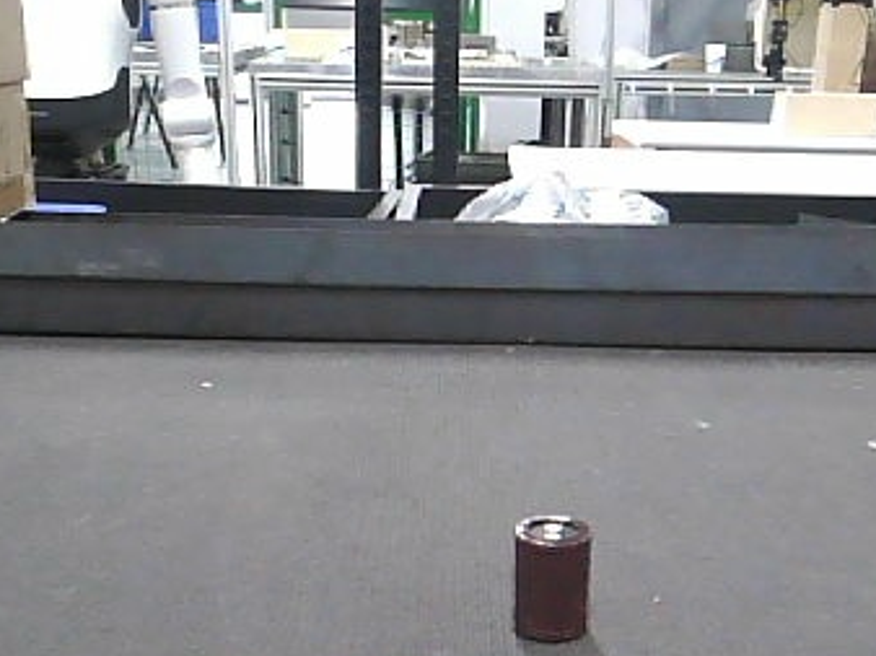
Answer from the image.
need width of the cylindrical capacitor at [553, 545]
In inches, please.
1.1 inches
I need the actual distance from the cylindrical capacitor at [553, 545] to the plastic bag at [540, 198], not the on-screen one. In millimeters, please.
1248 millimeters
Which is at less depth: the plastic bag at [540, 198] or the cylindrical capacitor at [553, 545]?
the cylindrical capacitor
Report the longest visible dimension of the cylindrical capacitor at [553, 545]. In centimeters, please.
4.9 centimeters
